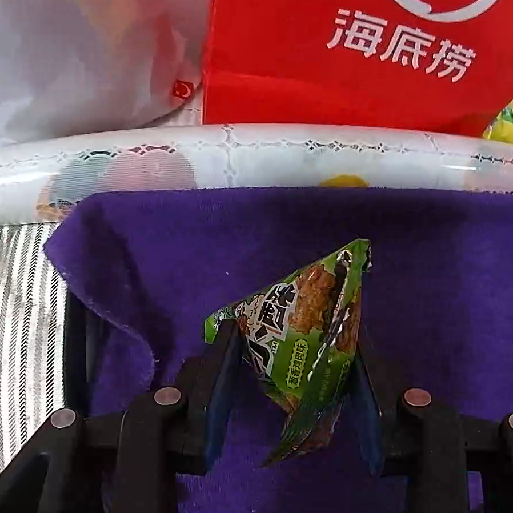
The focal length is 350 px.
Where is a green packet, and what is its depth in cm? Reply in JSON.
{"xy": [300, 325], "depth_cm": 10.0}
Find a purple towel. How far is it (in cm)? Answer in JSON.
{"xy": [455, 291], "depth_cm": 20.2}
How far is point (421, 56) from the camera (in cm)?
18.4
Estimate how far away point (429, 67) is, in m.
0.190
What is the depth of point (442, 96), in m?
0.211
